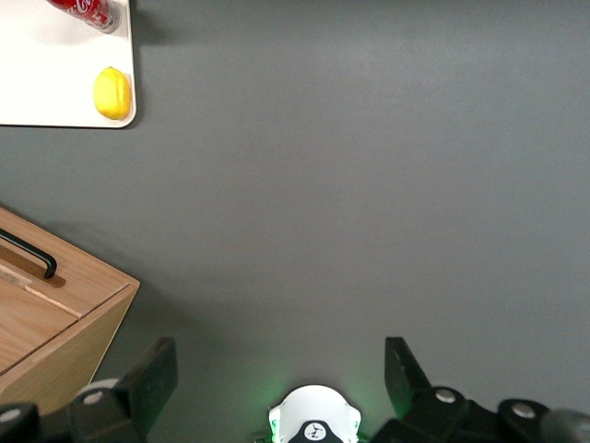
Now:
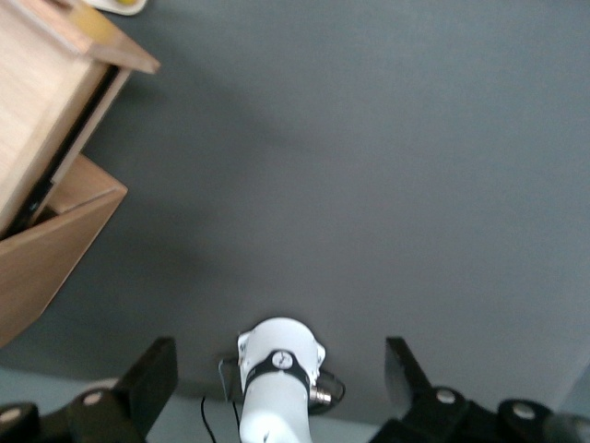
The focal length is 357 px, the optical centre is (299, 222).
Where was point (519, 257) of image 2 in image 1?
[540, 281]
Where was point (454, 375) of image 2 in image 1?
hidden
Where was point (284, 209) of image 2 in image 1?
[292, 274]
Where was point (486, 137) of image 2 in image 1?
[473, 171]
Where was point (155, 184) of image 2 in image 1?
[166, 272]
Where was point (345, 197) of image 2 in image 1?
[349, 253]
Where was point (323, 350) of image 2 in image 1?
[357, 413]
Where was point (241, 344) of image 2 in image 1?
[272, 420]
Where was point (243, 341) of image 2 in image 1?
[274, 417]
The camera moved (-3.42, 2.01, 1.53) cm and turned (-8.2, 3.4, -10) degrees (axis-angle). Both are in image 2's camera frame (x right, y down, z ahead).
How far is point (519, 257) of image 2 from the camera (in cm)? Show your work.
Match in image 1: (540, 281)
Lens distortion: small
Without the rotation = (540, 281) rotated by (8.2, -3.4, 10) degrees = (497, 265)
Shift in x = 497 − 519 = -22 px
Pixels from centre = 497 − 299 = 198 px
Depth = (focal length × move right − pixels from centre × move ahead) ÷ shift = (357 × (-3.42) − 198 × 1.53) ÷ (-22) = (-1220.94 − 302.94) ÷ (-22) = -1523.88 ÷ (-22) = 69.3 cm
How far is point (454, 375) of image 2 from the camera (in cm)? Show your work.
Match in image 1: hidden, so can't triangulate
Estimated depth ≈ 78.3 cm
